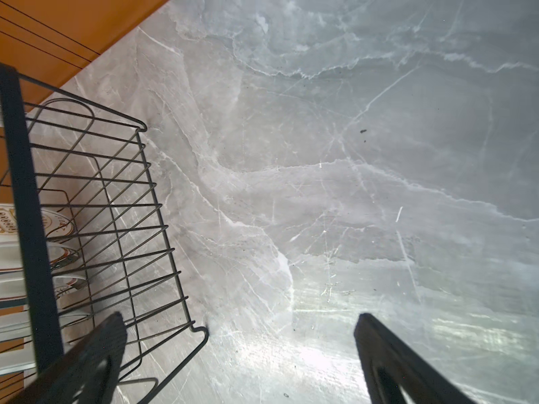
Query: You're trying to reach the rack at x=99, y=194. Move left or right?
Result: Left, I think.
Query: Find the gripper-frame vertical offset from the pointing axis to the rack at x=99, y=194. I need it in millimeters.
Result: You'd move 91 mm down.
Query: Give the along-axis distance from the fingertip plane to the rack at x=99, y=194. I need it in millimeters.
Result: Close to 301 mm.
